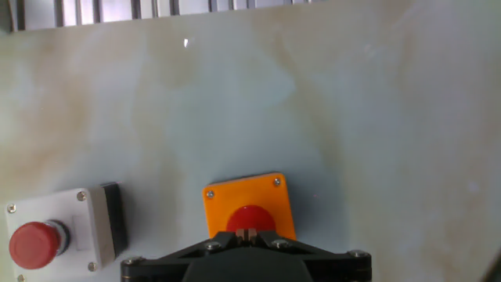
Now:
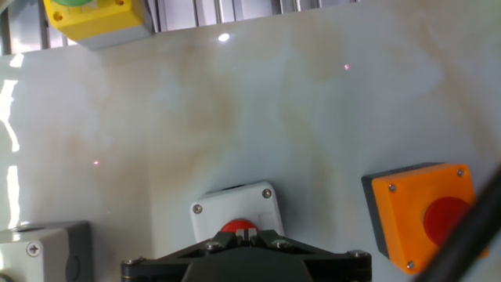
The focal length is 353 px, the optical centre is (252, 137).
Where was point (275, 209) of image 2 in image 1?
[89, 212]
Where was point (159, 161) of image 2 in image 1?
[9, 159]
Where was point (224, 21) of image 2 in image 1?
[83, 23]
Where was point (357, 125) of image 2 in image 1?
[208, 132]
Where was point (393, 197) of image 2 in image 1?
[209, 203]
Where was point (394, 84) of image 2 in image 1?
[246, 94]
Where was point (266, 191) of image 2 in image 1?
[81, 194]
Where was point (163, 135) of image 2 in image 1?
[14, 133]
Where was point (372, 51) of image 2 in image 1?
[227, 61]
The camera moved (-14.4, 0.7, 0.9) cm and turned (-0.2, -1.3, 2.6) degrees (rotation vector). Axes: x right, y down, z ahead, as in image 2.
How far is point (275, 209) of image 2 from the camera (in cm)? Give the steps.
Match in image 1: (89, 212)
Lens distortion: small
Corrected for the turn = (89, 212) rotated by (0.2, 1.3, -2.6) degrees = (102, 217)
Shift in x = 102 - 275 = -173 px
Pixels from centre = 102 - 252 = -150 px
Depth = (focal length · move right - pixels from centre · move ahead) / shift = (353 · (-14.4) - (-150) · 0.9) / (-173) = (-5083.2 - (-135)) / (-173) = -4948.2 / (-173) = 28.6 cm
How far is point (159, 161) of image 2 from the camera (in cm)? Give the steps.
Match in image 1: (9, 159)
Lens distortion: small
Corrected for the turn = (9, 159) rotated by (0.2, 1.3, -2.6) degrees = (22, 168)
Shift in x = 22 - 159 = -137 px
Pixels from centre = 22 - 252 = -230 px
Depth = (focal length · move right - pixels from centre · move ahead) / shift = (353 · (-14.4) - (-230) · 0.9) / (-137) = (-5083.2 - (-207)) / (-137) = -4876.2 / (-137) = 35.6 cm
